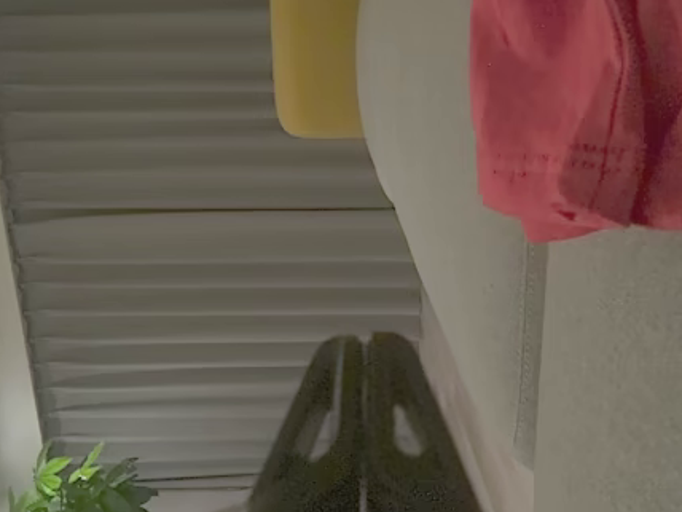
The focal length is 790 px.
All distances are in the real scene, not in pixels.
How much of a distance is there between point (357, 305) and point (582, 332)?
3.852 metres

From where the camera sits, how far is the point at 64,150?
3.958 metres

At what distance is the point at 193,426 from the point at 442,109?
380.1cm

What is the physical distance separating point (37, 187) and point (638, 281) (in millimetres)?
4084

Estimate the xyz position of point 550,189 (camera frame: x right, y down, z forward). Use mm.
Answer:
(54, -17, 202)

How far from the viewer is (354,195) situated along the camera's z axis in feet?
13.215

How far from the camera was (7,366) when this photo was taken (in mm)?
4224

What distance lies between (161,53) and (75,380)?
1809 mm

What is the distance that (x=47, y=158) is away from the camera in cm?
396.8

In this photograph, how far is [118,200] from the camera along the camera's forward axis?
4026 mm

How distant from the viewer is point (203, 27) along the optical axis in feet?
12.467

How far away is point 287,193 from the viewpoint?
402.7cm

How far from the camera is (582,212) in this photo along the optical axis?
195mm

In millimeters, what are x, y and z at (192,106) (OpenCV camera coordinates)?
(-729, -729, 3898)

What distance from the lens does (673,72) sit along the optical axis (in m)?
0.180

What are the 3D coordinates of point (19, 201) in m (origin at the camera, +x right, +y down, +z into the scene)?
(-1.628, -0.271, 4.028)

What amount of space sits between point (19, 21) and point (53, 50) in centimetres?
19.4

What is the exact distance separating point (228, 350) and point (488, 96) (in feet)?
13.456
